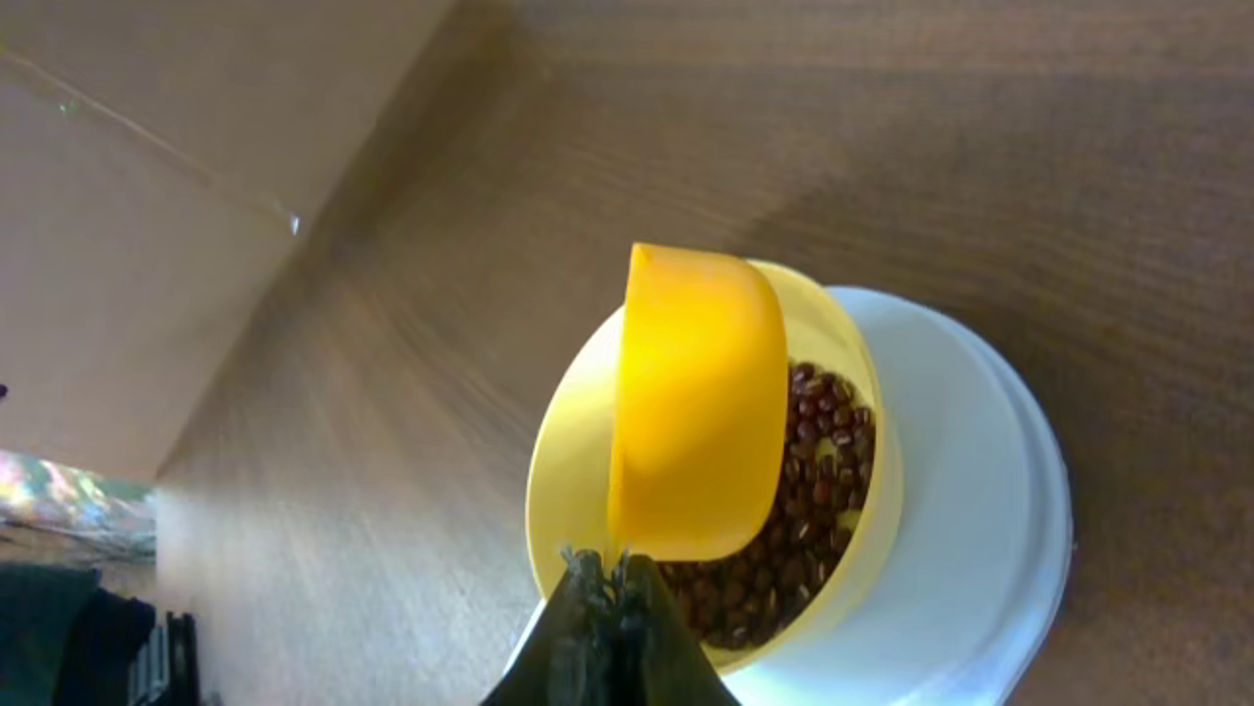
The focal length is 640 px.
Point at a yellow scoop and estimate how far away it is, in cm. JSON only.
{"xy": [702, 353], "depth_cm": 11.0}
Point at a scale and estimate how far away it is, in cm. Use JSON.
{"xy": [937, 640], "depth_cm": 16.1}
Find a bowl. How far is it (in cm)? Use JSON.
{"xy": [569, 481], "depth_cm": 21.9}
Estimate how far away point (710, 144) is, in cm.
36.5
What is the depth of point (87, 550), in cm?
220.5
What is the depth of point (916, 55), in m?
0.294
